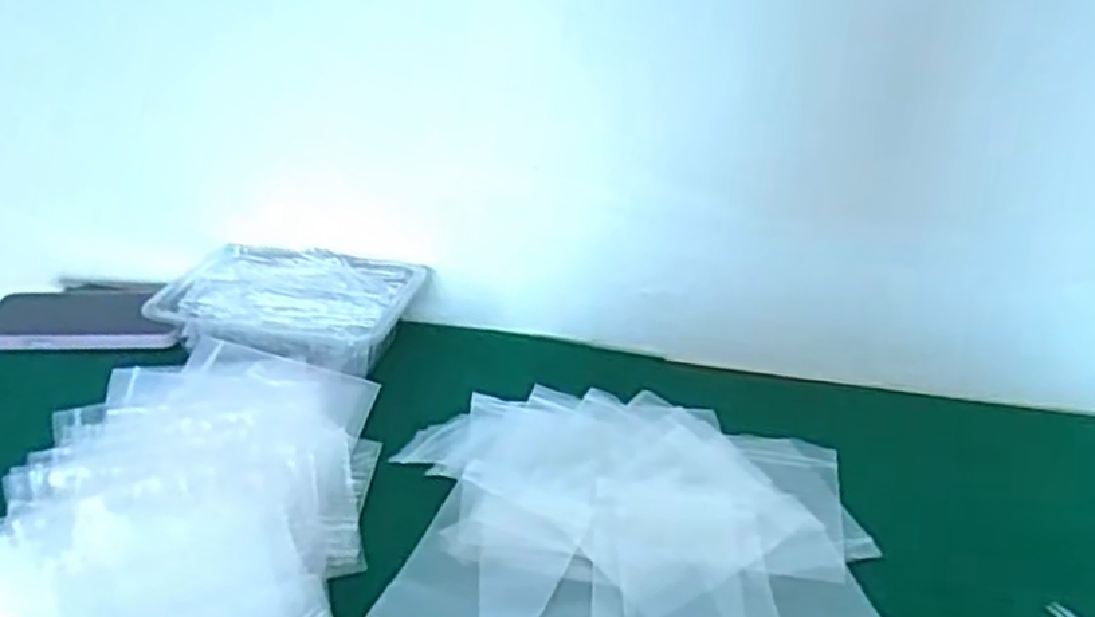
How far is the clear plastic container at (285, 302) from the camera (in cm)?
74.3
